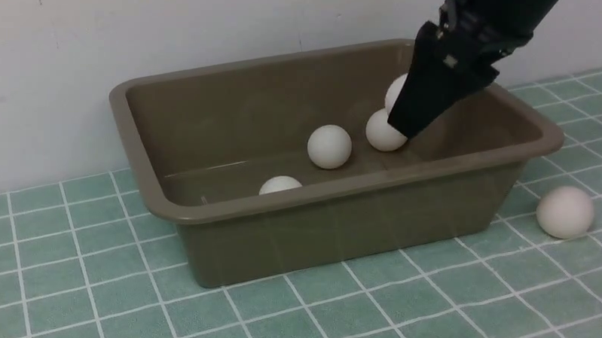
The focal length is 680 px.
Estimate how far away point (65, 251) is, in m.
0.55
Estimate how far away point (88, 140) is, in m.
0.63
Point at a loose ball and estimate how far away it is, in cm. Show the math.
Position in the image: (566, 212)
Edges: (565, 186), (565, 239)
Span in pixels = 239 - 186 = 53 px
Real span ≈ 4.1 cm
Distance = focal length * real span / span in pixels = 680 * 4.1 / 53 = 52.6 cm
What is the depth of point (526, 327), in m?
0.45
